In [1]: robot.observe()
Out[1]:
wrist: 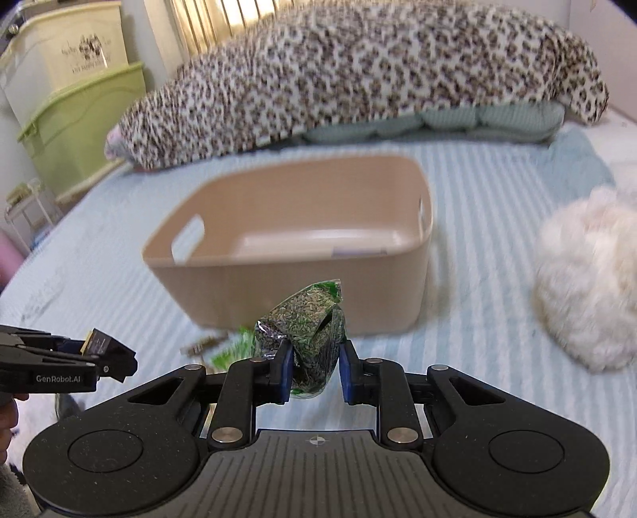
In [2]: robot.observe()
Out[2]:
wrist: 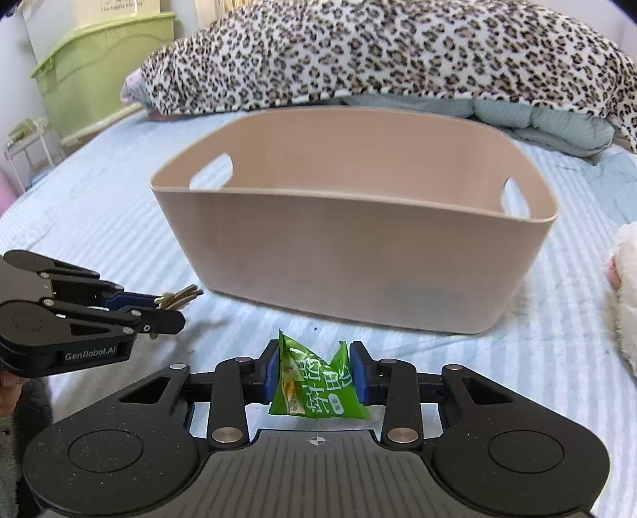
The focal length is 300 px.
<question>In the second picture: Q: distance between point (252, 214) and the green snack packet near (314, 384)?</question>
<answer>99 mm</answer>
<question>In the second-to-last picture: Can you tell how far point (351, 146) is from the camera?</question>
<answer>653 mm</answer>
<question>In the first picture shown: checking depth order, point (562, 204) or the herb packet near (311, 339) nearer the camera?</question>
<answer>the herb packet near (311, 339)</answer>
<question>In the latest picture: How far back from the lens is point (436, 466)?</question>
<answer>47 mm</answer>
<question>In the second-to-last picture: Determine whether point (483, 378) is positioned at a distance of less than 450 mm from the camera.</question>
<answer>yes</answer>
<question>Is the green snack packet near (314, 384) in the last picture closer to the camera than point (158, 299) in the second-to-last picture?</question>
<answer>yes</answer>
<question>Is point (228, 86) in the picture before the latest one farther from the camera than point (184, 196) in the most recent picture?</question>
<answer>yes</answer>
